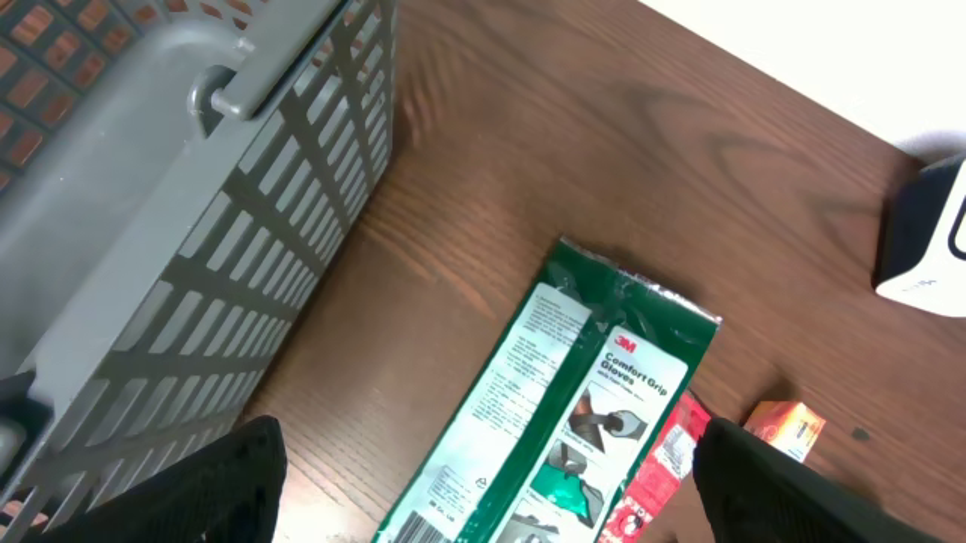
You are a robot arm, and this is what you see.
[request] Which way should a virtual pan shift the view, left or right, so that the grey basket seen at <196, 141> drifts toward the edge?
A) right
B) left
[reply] A
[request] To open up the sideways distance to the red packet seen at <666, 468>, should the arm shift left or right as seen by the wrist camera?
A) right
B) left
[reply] B
